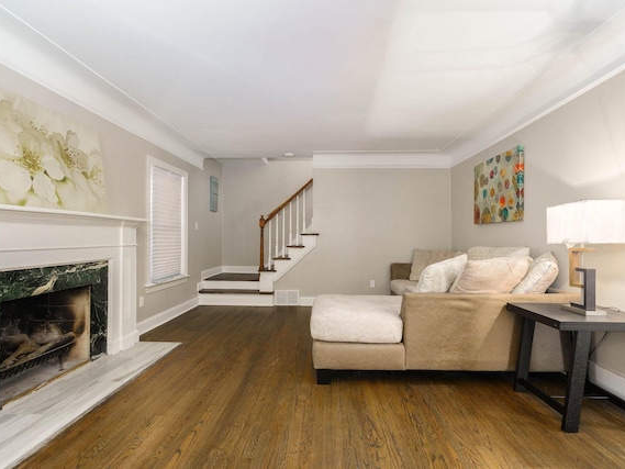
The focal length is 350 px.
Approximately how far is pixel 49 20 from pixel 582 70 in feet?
11.9

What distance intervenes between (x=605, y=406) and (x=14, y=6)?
14.4 ft

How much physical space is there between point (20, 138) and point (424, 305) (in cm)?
301

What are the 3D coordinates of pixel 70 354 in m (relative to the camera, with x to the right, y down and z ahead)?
(-2.06, 1.02, 3.05)

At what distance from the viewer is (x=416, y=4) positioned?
1939 mm

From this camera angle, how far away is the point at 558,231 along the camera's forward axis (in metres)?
2.27

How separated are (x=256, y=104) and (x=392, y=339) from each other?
2.54 meters

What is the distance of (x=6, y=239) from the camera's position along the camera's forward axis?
7.32 ft

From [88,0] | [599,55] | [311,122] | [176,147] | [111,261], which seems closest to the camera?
[88,0]

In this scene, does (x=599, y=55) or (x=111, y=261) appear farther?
(x=111, y=261)

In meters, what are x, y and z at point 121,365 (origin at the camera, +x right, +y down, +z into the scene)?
(-1.60, 1.09, 2.98)

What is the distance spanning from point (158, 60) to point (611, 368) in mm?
3915

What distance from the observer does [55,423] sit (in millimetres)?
2048

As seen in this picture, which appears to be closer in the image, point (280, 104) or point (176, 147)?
point (280, 104)

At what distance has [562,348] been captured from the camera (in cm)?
258

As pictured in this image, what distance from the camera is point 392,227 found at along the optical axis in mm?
5614

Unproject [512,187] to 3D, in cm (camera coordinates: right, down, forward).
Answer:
(212, -50, 365)

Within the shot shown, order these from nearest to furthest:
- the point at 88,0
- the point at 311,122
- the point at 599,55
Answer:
1. the point at 88,0
2. the point at 599,55
3. the point at 311,122

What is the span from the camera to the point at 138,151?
3930 mm

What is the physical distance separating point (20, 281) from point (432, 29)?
309 cm

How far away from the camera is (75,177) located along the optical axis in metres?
2.86

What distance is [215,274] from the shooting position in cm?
669

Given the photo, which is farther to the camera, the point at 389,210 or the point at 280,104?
the point at 389,210
